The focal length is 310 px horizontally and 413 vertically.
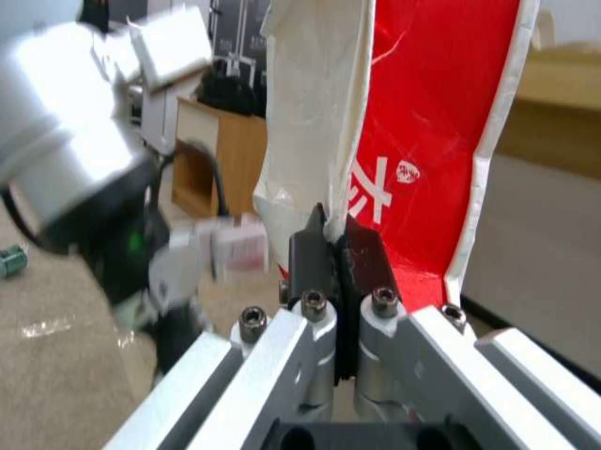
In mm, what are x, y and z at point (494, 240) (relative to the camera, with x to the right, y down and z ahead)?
(814, 50, 1280)

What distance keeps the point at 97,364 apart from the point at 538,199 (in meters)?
1.491

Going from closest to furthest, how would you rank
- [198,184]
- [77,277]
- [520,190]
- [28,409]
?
[28,409] < [77,277] < [520,190] < [198,184]

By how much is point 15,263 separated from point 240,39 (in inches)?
107.76

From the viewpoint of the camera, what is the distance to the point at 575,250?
1.087 meters

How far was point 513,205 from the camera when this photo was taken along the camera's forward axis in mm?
1227

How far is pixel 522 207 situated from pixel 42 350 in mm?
1585

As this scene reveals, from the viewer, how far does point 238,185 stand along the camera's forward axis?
4.929 ft

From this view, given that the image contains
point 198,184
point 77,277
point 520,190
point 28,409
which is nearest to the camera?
point 28,409

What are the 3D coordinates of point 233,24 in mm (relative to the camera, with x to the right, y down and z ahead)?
(-706, -1577, 3192)

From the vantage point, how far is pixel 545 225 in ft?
3.770

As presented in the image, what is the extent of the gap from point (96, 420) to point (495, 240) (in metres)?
1.419

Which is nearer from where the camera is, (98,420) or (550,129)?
(98,420)

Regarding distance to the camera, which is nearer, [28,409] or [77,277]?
[28,409]

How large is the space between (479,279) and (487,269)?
0.151 feet

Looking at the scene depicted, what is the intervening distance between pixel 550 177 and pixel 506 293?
0.373 m

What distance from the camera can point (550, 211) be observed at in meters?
1.136

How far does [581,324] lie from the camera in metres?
1.072

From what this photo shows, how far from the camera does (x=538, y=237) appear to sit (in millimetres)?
1164

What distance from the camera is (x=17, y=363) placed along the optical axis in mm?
676

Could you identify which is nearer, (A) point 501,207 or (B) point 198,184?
(A) point 501,207

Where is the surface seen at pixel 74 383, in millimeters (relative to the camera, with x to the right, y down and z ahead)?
(-493, 260, 662)

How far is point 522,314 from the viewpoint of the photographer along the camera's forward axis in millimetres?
1202
